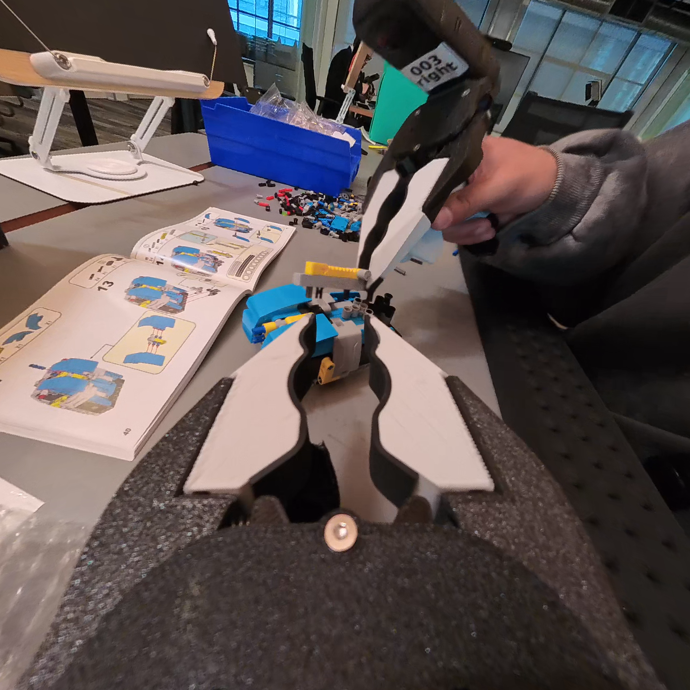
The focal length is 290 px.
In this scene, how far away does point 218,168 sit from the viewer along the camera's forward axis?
576 mm

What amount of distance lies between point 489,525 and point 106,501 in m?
0.180

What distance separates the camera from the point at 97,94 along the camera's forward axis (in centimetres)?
338.0

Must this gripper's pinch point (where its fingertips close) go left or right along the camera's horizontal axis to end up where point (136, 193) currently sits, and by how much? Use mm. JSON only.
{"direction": "left", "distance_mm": 291}

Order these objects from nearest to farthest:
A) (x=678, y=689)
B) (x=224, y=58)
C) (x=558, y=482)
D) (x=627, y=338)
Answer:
(x=678, y=689) < (x=558, y=482) < (x=627, y=338) < (x=224, y=58)

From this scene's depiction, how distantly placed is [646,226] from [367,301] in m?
0.297

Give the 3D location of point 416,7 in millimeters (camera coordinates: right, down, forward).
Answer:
(40, -190, 163)

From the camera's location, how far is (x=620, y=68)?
4.993 metres

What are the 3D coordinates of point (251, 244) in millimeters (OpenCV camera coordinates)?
(-117, -127, 363)

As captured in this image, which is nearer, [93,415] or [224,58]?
[93,415]

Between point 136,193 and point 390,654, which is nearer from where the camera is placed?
point 390,654

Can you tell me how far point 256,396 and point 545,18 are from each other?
8.112 meters

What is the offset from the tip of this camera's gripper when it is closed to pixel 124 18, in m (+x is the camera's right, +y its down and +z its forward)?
(-0.247, -0.351, 0.172)

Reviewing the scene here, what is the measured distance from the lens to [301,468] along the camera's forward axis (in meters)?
0.072

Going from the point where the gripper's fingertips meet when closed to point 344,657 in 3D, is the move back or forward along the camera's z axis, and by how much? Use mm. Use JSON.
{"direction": "back", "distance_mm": 114}

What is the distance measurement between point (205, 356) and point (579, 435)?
30.1 cm

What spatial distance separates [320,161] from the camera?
0.549 meters

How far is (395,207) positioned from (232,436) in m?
0.221

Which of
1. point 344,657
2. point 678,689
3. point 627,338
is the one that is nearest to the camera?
point 344,657

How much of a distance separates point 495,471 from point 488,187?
0.768 ft

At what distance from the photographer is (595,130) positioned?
25.4 cm

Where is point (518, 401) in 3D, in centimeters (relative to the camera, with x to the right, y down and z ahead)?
(14.7, 4.8, 24.7)

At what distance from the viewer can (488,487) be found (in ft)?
0.207

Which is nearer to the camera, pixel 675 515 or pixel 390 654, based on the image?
pixel 390 654

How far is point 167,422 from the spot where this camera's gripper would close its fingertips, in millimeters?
133

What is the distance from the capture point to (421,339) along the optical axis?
12.08 inches

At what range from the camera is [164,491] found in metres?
0.061
